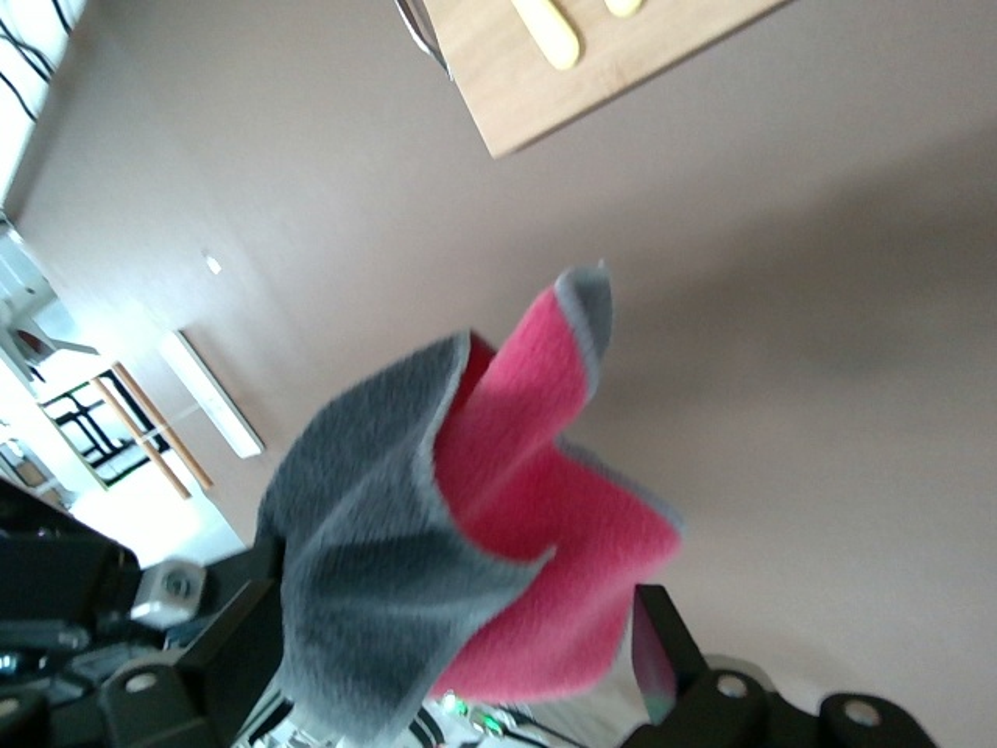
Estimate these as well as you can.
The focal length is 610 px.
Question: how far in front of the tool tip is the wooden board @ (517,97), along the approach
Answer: 256 millimetres

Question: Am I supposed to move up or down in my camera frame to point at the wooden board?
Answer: up

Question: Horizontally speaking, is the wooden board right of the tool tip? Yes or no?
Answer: yes

